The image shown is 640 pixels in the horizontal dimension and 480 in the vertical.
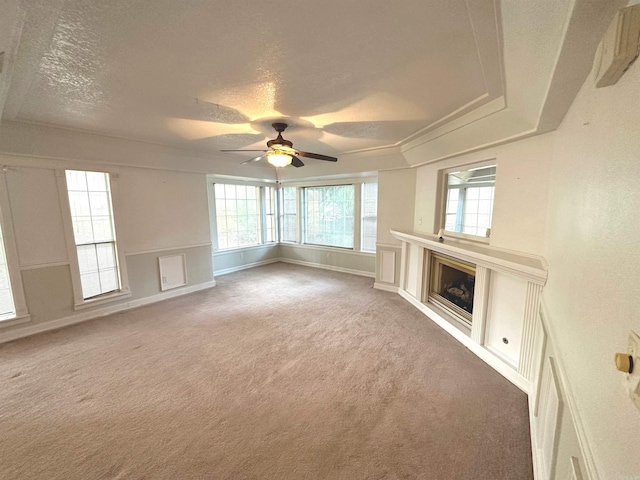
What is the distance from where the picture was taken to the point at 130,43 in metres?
1.41

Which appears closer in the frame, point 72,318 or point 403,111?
point 403,111

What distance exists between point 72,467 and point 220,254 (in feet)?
14.3

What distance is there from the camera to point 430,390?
210 cm

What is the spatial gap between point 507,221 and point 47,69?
3805 millimetres

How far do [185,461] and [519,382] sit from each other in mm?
2600

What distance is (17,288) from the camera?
291 cm

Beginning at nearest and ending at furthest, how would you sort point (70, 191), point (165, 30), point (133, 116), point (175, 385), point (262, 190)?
point (165, 30)
point (175, 385)
point (133, 116)
point (70, 191)
point (262, 190)

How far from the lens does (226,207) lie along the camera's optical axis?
225 inches

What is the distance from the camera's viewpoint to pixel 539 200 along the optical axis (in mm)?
2109

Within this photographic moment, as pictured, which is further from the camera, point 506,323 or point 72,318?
point 72,318

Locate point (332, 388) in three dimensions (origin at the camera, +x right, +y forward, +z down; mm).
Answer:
(106, 2135, 1263)

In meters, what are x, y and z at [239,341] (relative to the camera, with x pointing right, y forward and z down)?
(-0.92, 2.87, 1.16)

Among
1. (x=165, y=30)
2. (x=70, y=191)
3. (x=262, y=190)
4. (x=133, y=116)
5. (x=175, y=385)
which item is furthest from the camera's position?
(x=262, y=190)

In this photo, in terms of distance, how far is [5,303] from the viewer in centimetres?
291

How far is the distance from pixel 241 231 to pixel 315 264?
1.98m

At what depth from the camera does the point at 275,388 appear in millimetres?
2133

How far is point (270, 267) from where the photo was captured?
6.36 m

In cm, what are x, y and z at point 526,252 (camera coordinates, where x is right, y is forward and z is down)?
(183, 223, 11)

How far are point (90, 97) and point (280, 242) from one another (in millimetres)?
5036

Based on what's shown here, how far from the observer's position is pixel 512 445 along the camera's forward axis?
1.61m

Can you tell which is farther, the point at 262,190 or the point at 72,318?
the point at 262,190

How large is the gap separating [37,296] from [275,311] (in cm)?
288
